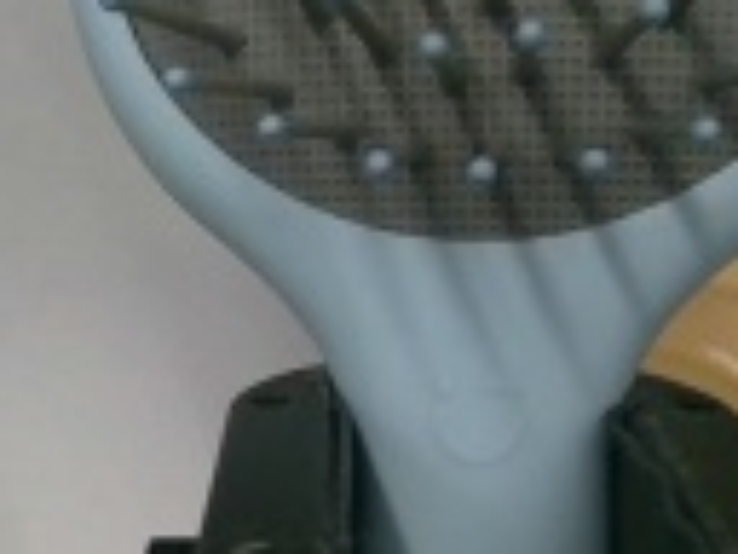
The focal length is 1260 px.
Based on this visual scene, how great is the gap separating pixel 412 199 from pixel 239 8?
0.019 metres

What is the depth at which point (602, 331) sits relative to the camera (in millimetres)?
94

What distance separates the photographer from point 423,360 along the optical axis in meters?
0.093

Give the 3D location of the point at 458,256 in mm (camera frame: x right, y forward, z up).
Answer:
(7, 95, 1)

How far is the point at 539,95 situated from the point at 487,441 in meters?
0.026

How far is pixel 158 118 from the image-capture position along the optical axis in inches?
3.85

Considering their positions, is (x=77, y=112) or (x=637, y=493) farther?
(x=77, y=112)

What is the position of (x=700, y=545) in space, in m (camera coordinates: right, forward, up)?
(0.020, 0.074, -0.016)

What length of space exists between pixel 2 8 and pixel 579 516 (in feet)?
1.059

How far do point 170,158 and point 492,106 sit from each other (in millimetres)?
25

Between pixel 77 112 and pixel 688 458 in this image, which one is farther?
pixel 77 112

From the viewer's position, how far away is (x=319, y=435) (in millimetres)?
89

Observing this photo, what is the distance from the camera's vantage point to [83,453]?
12.06 inches

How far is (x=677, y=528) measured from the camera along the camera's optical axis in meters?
0.078

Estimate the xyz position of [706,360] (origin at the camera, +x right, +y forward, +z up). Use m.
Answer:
(0.072, 0.270, -0.018)

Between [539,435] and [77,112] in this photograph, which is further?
[77,112]

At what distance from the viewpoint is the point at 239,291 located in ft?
1.101

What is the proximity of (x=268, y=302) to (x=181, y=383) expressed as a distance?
33 mm

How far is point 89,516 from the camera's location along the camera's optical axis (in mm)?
298

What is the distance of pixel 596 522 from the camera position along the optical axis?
91mm
